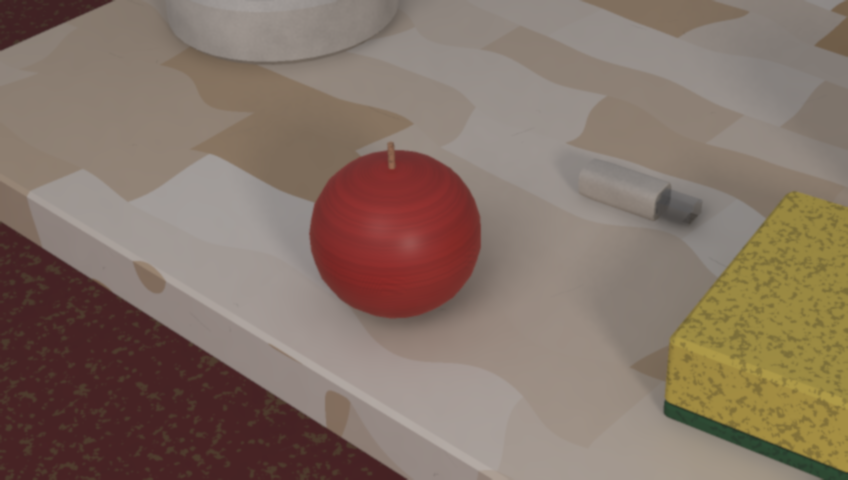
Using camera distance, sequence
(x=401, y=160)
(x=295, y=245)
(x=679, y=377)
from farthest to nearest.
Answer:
(x=295, y=245) > (x=401, y=160) > (x=679, y=377)

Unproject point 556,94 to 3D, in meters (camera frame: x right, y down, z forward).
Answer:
(0.063, -0.069, 0.674)

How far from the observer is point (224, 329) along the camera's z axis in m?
0.554

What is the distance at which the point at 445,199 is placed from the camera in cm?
51.2

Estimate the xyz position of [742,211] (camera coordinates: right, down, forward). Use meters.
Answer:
(0.132, -0.012, 0.591)

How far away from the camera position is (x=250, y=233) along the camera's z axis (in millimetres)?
590

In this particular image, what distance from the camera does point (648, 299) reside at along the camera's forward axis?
0.546 metres

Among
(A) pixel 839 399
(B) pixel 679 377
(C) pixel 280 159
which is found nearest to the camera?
(A) pixel 839 399

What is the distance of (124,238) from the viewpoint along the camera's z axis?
59.0cm

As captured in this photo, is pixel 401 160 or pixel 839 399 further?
pixel 401 160

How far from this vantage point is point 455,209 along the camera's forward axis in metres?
0.514

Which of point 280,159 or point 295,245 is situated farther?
point 280,159

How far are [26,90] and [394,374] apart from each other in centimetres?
28.3

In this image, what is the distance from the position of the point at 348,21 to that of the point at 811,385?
0.336m

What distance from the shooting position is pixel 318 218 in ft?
1.708

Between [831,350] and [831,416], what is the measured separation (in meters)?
0.025

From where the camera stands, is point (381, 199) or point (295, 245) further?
point (295, 245)

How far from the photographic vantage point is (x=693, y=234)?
0.579m

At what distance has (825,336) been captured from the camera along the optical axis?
470 mm

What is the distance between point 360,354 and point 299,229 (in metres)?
0.086

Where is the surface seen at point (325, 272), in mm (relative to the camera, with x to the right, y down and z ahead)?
(-36, 12, 521)

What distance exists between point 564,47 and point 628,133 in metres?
0.086

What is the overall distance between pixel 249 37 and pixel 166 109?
0.056 metres
